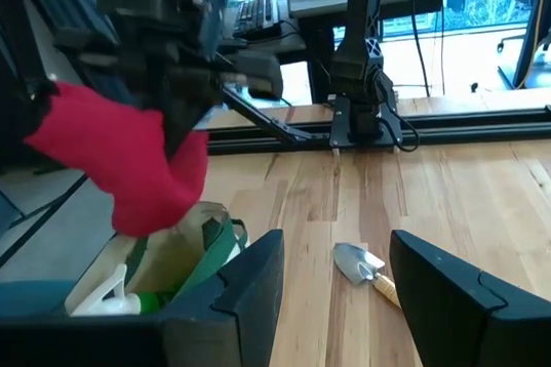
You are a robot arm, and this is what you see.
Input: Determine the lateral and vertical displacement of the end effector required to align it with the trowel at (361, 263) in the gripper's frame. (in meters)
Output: Right: 0.051 meters, down: 0.178 meters.
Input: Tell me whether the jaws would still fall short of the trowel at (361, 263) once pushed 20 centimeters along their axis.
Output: Yes.
